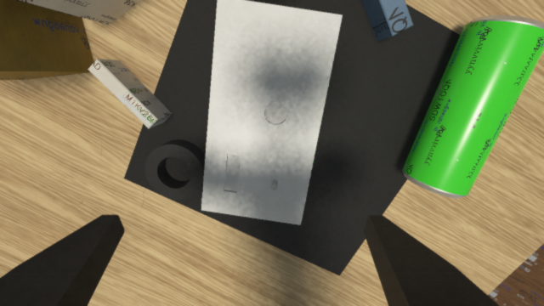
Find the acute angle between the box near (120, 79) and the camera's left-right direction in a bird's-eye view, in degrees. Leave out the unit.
48
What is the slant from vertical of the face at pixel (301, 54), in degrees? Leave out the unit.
90
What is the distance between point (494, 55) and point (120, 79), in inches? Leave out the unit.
11.1
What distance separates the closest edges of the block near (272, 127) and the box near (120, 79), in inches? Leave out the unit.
1.6
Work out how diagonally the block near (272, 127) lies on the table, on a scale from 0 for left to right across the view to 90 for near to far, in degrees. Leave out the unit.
82
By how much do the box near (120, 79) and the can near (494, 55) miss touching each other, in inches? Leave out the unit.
8.6
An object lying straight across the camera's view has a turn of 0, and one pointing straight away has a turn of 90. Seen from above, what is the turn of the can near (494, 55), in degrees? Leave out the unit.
75
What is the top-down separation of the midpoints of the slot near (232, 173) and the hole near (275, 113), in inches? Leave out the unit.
2.7
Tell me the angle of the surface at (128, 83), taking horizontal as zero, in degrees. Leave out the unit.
89
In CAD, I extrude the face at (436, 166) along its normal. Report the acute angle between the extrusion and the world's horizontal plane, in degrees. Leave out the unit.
50
